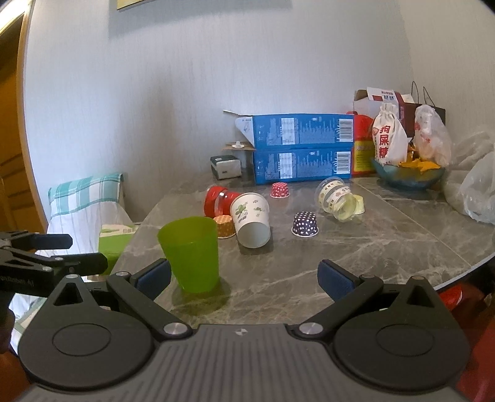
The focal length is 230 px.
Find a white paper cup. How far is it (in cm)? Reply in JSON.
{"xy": [250, 210], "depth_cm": 36.6}
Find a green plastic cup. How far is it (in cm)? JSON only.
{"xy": [196, 257], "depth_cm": 25.1}
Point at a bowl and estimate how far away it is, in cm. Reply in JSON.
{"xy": [398, 176], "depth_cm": 50.1}
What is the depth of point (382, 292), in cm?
7.6
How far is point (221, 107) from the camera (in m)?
0.830
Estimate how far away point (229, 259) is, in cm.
34.4
